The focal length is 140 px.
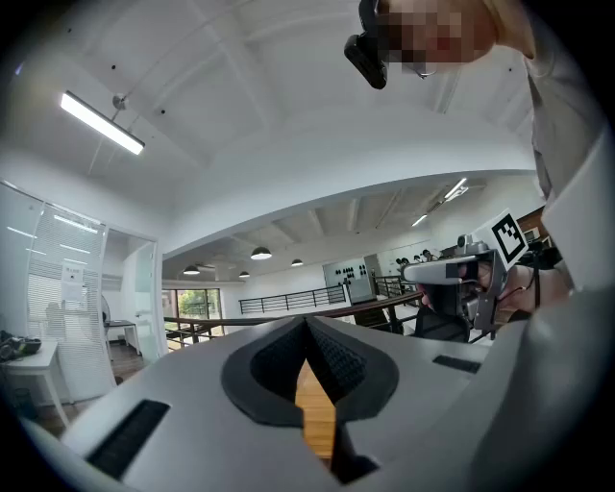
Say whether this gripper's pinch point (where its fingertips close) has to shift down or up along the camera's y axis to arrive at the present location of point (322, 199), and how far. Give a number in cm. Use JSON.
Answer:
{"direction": "up", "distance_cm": 57.1}

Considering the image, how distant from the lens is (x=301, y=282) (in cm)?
759.6

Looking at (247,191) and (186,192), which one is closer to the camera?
(247,191)

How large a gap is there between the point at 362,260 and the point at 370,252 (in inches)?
28.56

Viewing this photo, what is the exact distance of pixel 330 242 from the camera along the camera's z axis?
7462 mm

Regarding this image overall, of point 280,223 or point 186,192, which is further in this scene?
point 280,223

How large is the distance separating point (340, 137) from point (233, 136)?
1.804 m

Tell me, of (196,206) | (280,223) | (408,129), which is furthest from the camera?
(280,223)

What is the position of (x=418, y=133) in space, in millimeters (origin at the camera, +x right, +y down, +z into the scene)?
(1598, -1606, 1432)

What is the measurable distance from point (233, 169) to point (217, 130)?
79.0 cm

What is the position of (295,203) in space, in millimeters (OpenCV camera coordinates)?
(-121, -478, 1587)

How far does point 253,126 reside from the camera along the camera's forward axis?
76.20 inches

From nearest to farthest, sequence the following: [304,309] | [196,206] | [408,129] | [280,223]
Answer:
[408,129] → [196,206] → [280,223] → [304,309]

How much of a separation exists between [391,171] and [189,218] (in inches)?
120.35

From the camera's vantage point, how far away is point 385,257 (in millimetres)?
6796

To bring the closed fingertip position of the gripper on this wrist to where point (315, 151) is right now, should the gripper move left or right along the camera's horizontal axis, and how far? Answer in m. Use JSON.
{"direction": "right", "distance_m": 0.117}

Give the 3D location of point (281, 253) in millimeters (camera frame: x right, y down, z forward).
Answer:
(-1368, 416, 7782)

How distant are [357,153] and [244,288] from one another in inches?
345.13

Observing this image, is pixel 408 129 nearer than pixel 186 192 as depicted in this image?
Yes

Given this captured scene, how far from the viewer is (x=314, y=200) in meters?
1.563

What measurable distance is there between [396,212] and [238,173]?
6195mm

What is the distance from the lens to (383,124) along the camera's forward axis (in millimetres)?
1580

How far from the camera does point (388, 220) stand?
6.347m

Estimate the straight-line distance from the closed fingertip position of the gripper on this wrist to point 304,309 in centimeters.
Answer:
801.0

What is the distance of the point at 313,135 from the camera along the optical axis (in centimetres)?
179.5

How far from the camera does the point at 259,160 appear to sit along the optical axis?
192.6 centimetres

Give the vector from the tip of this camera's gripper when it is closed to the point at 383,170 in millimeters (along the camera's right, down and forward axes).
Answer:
(882, -916, 1324)
